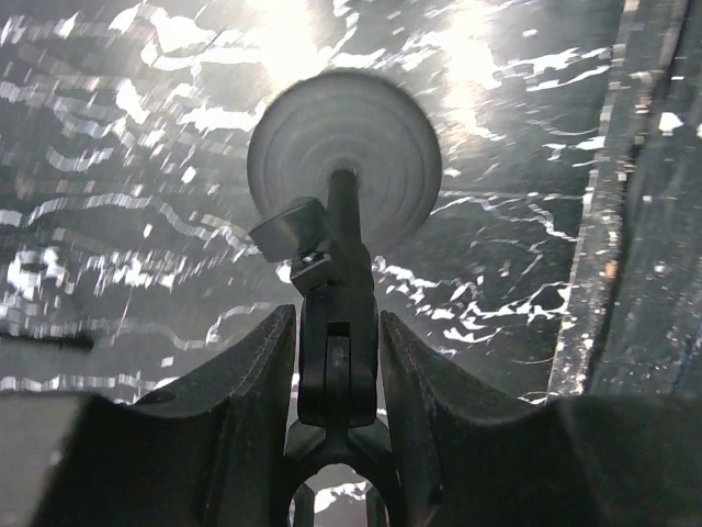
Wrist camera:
the depth at the point at (x=519, y=223), in inches?
11.1 in
the depth at the point at (x=415, y=216), in inches?
10.9 in
the depth at the point at (x=563, y=471), in inches?
1.4 in
